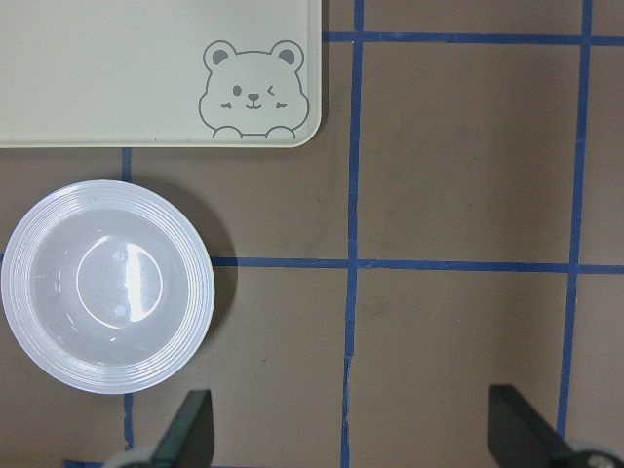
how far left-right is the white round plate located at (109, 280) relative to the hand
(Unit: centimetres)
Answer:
23.6 centimetres to the left
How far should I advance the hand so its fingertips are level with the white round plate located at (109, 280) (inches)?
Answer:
12.9 inches
